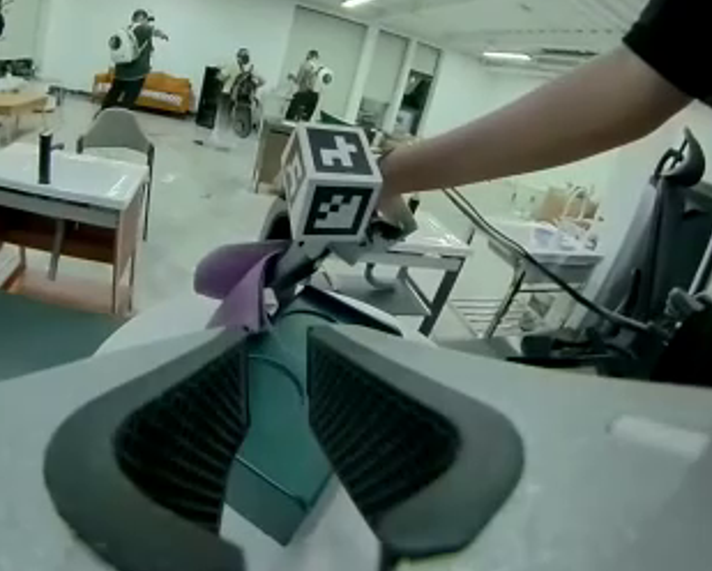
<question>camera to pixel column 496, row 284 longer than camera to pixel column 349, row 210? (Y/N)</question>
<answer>Y.</answer>
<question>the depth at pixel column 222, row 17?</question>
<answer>Approximately 12.4 feet.</answer>
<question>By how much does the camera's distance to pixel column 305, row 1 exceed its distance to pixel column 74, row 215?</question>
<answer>Approximately 9.3 feet.</answer>
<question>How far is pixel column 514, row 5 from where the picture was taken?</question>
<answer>Approximately 10.3 feet.</answer>
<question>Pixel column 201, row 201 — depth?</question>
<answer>Approximately 9.1 feet.</answer>
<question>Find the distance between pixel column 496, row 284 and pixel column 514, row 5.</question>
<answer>Approximately 10.7 feet.</answer>
